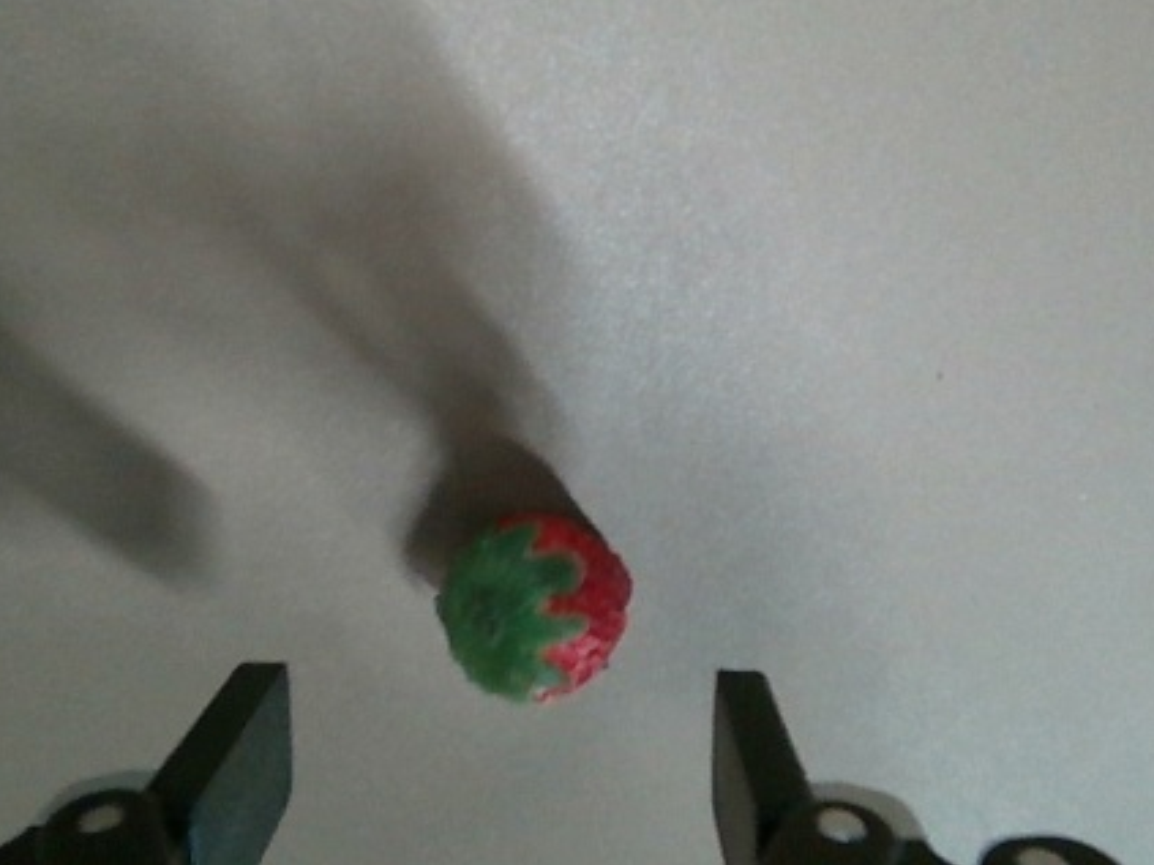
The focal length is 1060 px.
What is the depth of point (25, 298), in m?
0.150
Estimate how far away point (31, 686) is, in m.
0.177
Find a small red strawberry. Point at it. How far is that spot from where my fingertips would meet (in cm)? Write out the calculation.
Where the fingertips would meet: pixel (501, 755), depth ≈ 16.4 cm
Small red strawberry: pixel (536, 607), depth ≈ 17.0 cm
Ahead = object depth - fingertip depth = 17.0 - 16.4 = 0.6 cm
Right of the fingertips ≈ 0.5 cm
Down from the fingertips ≈ -2.2 cm
Straight-line distance = sqrt(ahead^2 + right^2 + down^2) = sqrt(0.6^2 + 0.5^2 + (-2.2)^2) = 2.3 cm
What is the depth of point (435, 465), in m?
0.180
